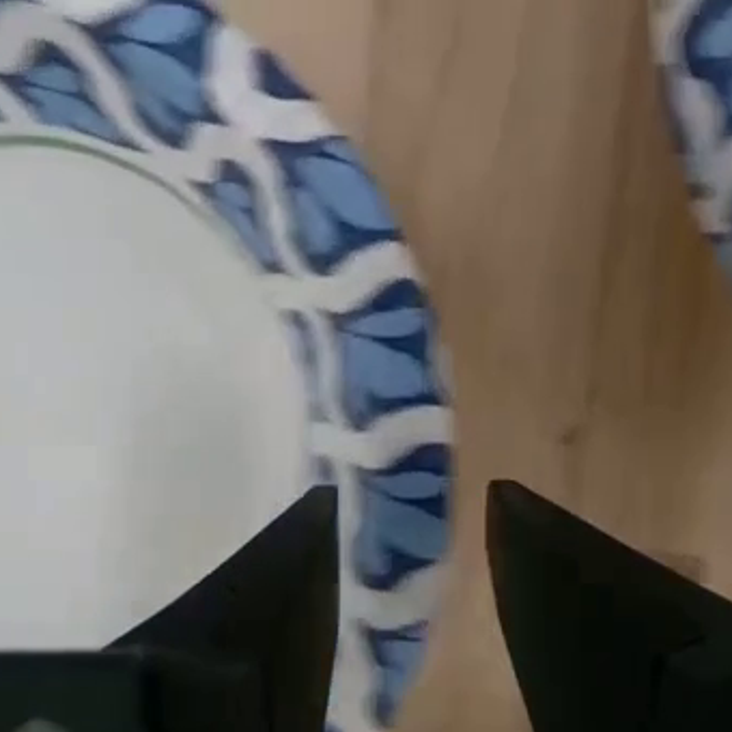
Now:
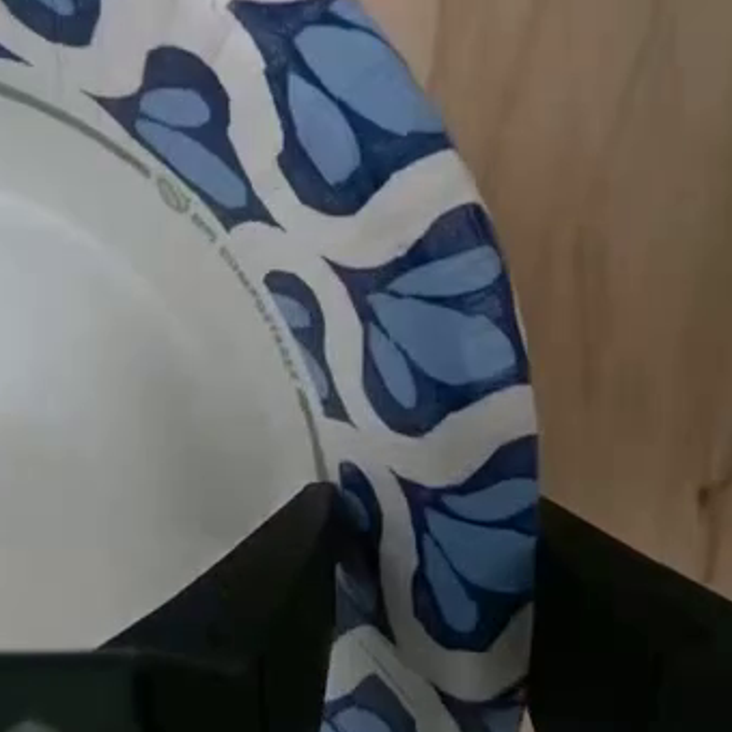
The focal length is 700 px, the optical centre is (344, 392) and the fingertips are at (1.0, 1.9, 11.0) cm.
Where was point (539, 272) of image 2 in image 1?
[442, 272]
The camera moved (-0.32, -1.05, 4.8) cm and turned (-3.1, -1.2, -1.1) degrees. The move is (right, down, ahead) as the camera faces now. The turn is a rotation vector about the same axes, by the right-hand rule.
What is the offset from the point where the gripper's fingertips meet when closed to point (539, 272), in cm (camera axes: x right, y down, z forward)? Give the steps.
Match in image 1: (442, 272)
Lens distortion: small
Without the rotation = (442, 272) rotated by (3.1, 1.2, 1.1) degrees = (461, 234)
Parallax in x = 461 - 539 = -78 px
Pixels from centre = 461 - 344 = 117 px
Depth = (focal length * move right - pixels from centre * move ahead) / parallax = (700 * (-0.32) - 117 * 4.8) / (-78) = (-224 - 561.6) / (-78) = -785.6 / (-78) = 10.1 cm
Right of the camera = (x - centre x) * depth / focal length = (539 - 344) * 10.1 / 700 = 2.8 cm
Down from the camera = (y - centre y) * depth / focal length = (272 - 392) * 10.1 / 700 = -1.7 cm
Offset = (right, down, depth) - fingertips = (2.8, -1.7, 10.1) - (1.0, 1.9, 11.0) = (1.8, -3.6, -0.9) cm
Is that point where the fingertips would close? no
